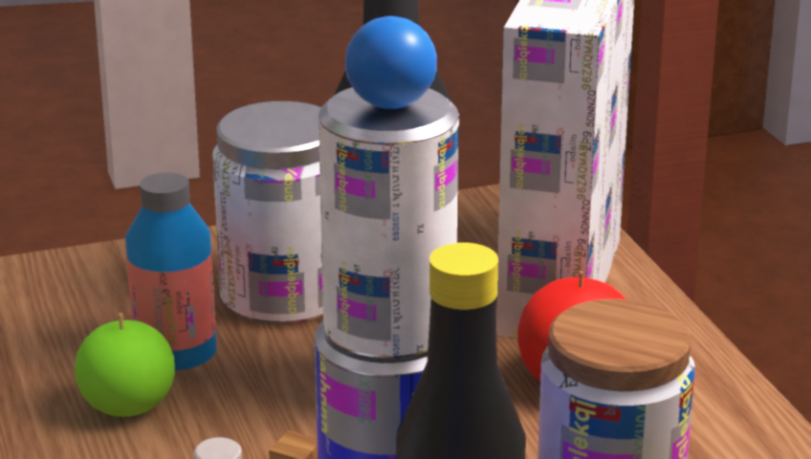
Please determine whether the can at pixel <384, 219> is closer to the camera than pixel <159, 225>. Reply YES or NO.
YES
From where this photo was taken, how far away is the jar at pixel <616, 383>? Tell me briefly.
It's about 36.3in away.
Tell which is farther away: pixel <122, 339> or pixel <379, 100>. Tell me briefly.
Pixel <122, 339> lies farther out.
